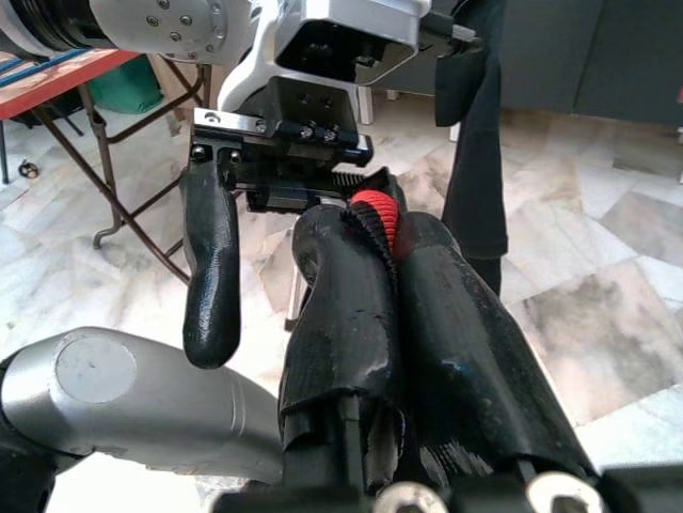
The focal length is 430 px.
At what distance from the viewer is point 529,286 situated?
3.759 feet

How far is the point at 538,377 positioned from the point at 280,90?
0.422 ft

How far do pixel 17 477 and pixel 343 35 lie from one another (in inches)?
11.68

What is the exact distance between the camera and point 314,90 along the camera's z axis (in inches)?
6.48

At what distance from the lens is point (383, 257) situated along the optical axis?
0.257 feet

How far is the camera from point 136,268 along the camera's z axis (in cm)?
152.7

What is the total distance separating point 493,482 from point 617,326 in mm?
1139

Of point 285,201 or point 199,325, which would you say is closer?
point 199,325

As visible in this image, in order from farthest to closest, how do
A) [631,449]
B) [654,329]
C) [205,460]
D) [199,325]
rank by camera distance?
[654,329] → [631,449] → [205,460] → [199,325]

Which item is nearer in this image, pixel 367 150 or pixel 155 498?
pixel 367 150

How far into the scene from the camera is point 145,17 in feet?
0.65

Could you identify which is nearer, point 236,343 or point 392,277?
point 392,277

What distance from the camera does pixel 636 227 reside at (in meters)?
1.27

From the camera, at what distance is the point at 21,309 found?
144.8 cm

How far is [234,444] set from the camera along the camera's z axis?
35.0 cm

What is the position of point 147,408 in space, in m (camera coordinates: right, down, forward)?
(-0.134, 0.106, 0.293)

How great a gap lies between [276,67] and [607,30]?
1180mm

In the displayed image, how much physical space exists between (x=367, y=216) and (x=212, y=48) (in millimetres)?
169

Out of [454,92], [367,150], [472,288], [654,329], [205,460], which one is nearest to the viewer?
[472,288]

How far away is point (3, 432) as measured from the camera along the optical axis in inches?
10.12

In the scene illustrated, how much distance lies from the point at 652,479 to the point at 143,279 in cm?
158.3

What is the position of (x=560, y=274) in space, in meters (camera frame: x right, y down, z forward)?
(0.581, 0.057, 1.163)

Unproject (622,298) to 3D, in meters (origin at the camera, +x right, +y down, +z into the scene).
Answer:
(0.687, 0.113, 1.070)
